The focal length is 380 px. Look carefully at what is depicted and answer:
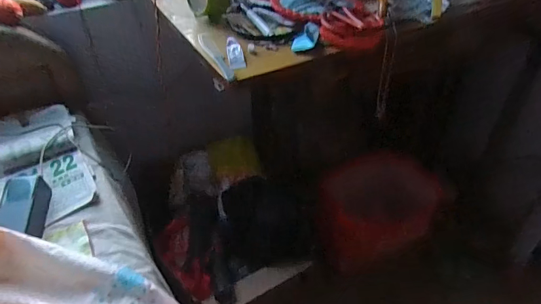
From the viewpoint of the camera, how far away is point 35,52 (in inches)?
32.15

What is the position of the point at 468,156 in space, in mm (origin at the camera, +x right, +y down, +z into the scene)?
(574, 14, 1100)

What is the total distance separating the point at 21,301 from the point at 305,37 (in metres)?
0.556

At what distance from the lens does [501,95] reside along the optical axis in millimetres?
1041

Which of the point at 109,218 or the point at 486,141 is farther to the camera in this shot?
the point at 486,141

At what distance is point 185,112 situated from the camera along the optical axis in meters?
1.013

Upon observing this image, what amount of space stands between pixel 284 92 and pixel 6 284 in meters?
0.707

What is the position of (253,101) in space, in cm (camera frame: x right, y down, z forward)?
(-4.5, -13.5, 101.3)

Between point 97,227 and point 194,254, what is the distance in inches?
14.30

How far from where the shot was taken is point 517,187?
107.5cm

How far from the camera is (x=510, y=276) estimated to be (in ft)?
3.447

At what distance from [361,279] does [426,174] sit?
0.346 meters

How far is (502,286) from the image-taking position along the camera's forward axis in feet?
3.430

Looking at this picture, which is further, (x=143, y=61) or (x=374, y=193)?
(x=374, y=193)

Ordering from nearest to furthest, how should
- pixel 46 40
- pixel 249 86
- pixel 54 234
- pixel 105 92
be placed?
pixel 54 234
pixel 46 40
pixel 105 92
pixel 249 86

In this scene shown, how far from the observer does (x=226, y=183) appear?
3.370ft

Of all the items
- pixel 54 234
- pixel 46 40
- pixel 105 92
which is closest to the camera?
pixel 54 234

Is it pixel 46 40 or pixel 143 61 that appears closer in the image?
pixel 46 40

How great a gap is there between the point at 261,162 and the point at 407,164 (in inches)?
16.38

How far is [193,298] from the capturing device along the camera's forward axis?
0.828 m

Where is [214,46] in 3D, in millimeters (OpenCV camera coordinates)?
(-93, -175, 631)

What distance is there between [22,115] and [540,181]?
1.301m

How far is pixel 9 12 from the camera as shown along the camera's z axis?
0.770m
